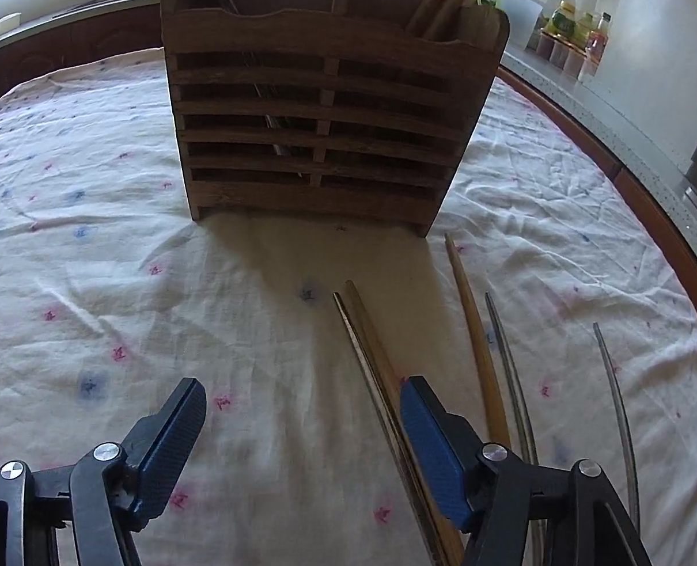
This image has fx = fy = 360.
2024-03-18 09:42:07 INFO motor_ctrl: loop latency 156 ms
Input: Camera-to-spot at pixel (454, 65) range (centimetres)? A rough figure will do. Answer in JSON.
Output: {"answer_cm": 13}
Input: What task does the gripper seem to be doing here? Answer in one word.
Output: Tidying
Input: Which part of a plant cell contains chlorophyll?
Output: The chloroplasts
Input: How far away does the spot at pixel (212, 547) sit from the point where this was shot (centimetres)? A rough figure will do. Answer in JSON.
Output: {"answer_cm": 9}
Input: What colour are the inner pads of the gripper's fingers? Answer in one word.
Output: Blue
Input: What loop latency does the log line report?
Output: The log line reports a loop latency of 156 ms.
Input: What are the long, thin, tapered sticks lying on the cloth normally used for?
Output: Picking up food
